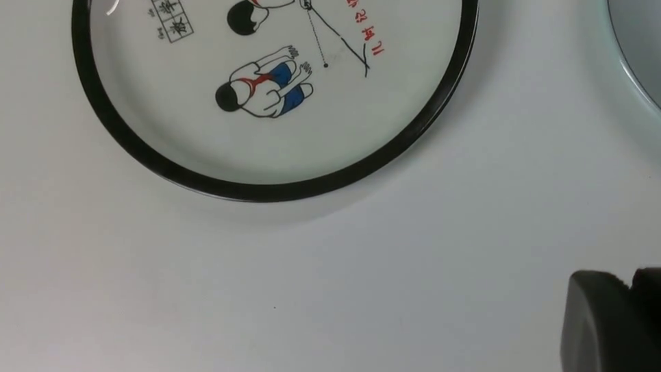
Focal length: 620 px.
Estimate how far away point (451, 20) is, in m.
0.286
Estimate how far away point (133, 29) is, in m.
0.302
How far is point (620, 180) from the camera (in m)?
0.285
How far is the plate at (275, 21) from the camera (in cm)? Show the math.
True span: about 18.0 cm
Edge pixels: (75, 53), (468, 53)
Span in the image = 468 - 75 = 393 px
Distance = focal length * true span / span in the image = 620 * 18.0 / 393 = 28.4 cm
